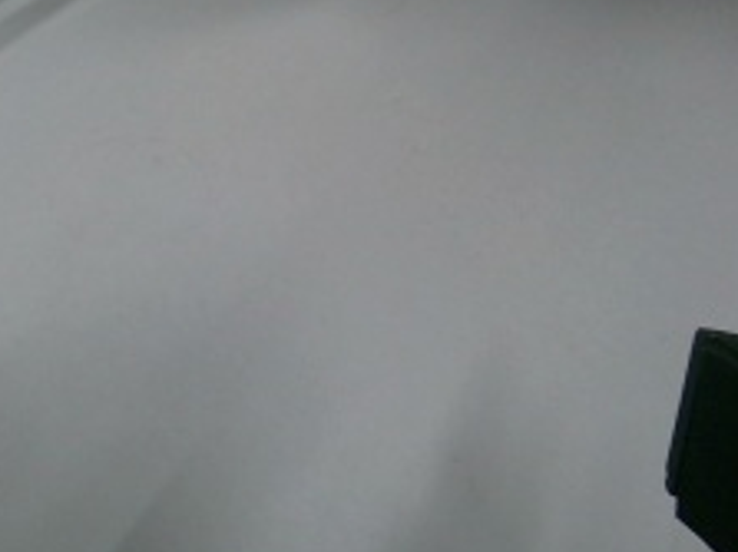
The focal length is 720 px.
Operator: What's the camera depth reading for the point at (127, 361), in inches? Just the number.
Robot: 5.6
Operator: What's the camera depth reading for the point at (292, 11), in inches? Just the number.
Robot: 9.3
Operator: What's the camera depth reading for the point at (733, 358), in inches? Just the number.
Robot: 3.3
